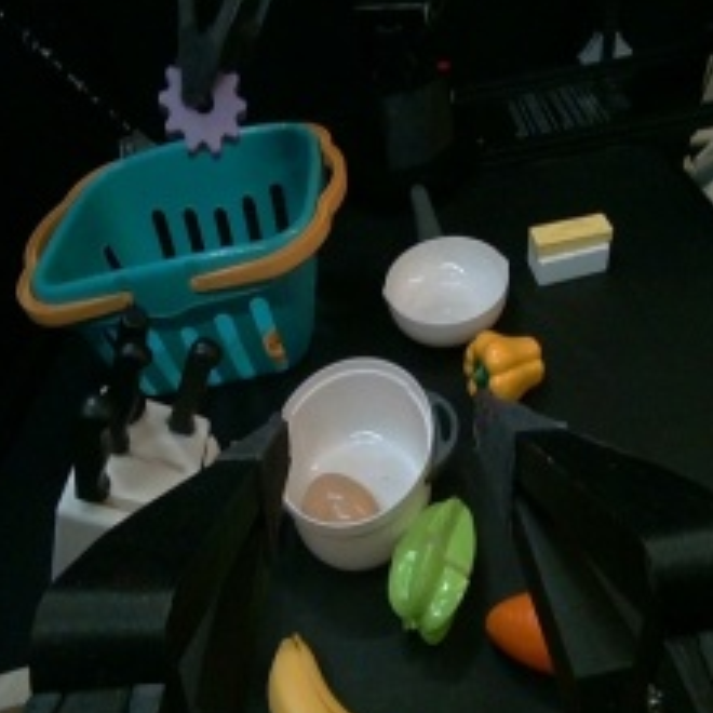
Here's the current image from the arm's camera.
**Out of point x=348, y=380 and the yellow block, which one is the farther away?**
The yellow block

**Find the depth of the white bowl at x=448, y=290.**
0.511 m

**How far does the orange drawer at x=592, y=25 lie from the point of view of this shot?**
Can't see any orange drawer

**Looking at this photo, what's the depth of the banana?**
0.292 m

